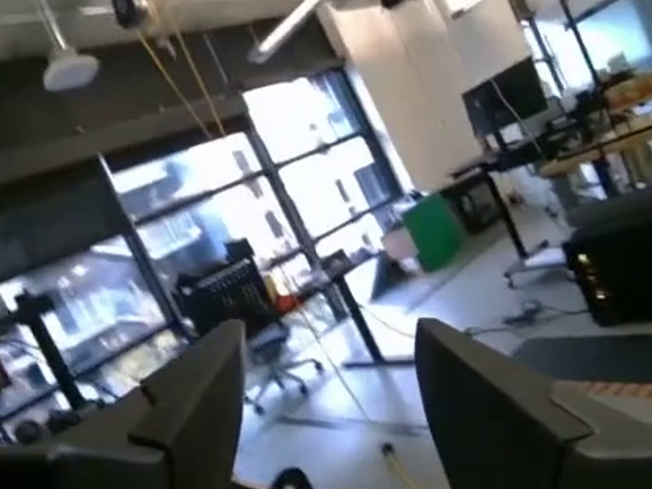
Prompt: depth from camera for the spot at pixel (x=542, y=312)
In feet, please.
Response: 10.7 feet or so.

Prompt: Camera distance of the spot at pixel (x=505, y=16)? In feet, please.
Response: It's about 15.2 feet away.

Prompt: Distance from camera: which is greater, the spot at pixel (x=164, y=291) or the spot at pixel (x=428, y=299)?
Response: The spot at pixel (x=428, y=299) is the more distant one.

